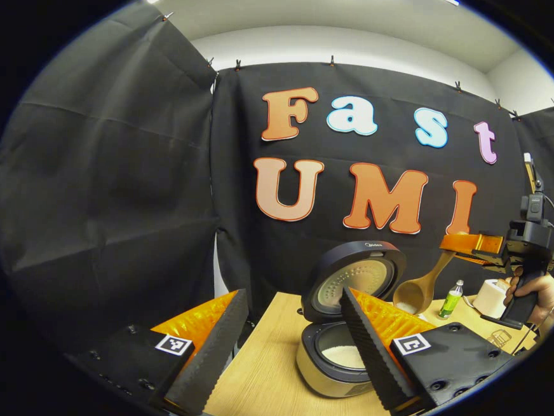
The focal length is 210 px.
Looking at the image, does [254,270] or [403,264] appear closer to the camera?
[403,264]

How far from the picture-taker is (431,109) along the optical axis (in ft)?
2.258

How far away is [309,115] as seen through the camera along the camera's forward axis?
0.868 meters

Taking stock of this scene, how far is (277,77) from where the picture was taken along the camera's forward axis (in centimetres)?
89.3

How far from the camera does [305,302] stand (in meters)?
0.391

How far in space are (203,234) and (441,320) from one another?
117.5 centimetres

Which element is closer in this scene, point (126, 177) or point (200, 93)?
point (126, 177)

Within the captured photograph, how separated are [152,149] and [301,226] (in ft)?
2.383

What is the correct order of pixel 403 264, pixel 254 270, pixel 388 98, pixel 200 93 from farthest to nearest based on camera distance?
1. pixel 254 270
2. pixel 200 93
3. pixel 388 98
4. pixel 403 264

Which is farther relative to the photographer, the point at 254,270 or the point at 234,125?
the point at 254,270

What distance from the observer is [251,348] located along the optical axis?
47.4 cm

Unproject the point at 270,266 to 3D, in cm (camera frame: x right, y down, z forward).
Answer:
(-3.4, 33.7, 100.1)

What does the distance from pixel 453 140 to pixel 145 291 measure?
1.532 metres

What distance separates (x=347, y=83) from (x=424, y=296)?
42.21 inches

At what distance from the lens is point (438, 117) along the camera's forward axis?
682 millimetres

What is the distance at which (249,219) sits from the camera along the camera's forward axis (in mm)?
1058

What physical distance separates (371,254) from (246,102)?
1009 millimetres

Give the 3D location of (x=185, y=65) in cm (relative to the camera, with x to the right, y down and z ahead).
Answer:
(-45.3, -76.3, 66.2)

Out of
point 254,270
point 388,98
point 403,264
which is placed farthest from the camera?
point 254,270

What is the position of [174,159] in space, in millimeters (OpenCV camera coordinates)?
(-423, -223, 737)

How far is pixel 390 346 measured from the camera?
63 millimetres

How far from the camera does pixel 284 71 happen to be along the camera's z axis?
88.2 centimetres

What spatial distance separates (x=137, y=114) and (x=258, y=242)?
0.861m
